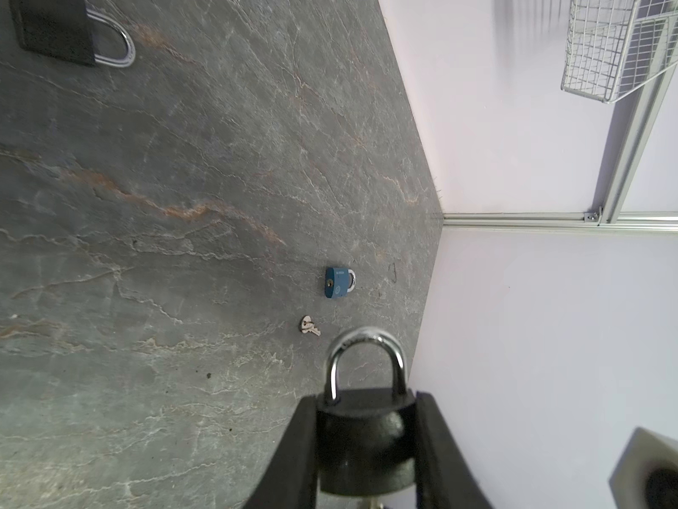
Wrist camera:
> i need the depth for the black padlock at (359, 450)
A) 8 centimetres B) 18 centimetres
A
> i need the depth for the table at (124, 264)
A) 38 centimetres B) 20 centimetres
B
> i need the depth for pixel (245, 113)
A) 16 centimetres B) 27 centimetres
B
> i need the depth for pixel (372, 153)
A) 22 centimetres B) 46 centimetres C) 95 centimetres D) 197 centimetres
B
